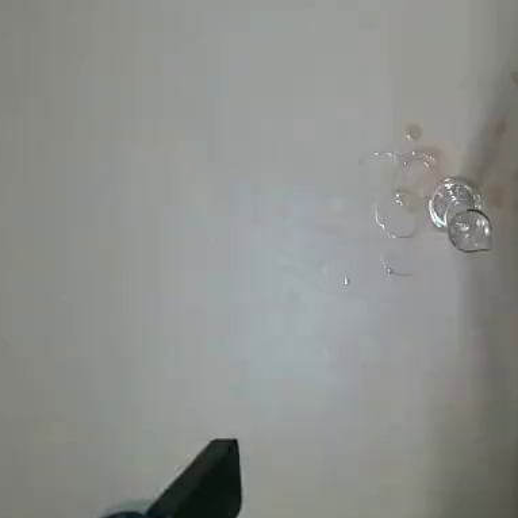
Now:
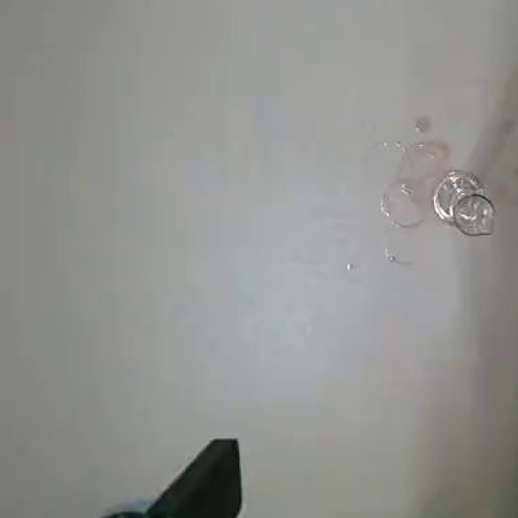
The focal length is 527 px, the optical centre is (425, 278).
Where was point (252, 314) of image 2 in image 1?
[251, 333]
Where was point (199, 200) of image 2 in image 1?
[191, 221]
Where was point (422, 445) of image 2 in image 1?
[431, 457]
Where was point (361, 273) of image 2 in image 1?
[360, 287]
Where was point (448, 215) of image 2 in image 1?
[444, 224]
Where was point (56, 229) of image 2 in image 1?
[48, 257]
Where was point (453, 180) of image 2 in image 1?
[448, 187]
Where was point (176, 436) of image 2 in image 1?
[181, 459]
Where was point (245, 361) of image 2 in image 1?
[246, 381]
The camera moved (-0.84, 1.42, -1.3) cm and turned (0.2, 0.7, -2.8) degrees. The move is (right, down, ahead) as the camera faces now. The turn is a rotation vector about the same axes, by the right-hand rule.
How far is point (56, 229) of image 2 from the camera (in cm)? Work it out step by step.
Same point in image 1: (48, 257)
Lens distortion: too large to triangulate
Estimated depth ≈ 61.1 cm
